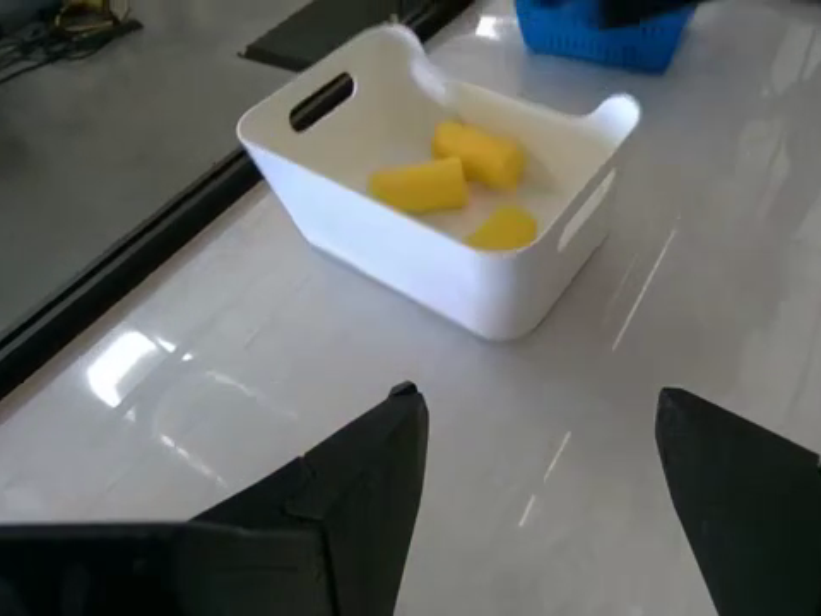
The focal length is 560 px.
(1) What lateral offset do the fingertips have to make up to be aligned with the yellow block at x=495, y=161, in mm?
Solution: In the left-right direction, the yellow block at x=495, y=161 is displaced from the claw by 11 millimetres to the left.
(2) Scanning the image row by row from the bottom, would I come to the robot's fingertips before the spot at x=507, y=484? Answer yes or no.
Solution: No.
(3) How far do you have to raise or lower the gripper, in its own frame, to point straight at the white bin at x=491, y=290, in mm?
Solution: The up/down offset of the white bin at x=491, y=290 from the tool axis, in the gripper's own frame, is 28 millimetres down.
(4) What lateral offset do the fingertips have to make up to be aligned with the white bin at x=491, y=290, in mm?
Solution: In the left-right direction, the white bin at x=491, y=290 is displaced from the claw by 12 millimetres to the left.
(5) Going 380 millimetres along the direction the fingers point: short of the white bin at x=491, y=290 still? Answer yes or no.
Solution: No
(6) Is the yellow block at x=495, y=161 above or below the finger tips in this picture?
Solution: The yellow block at x=495, y=161 appears above the finger tips in the picture.
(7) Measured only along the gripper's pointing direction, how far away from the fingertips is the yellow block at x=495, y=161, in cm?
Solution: Along the gripper's pointing direction, the yellow block at x=495, y=161 lies ahead of the fingertips by 27.4 centimetres.
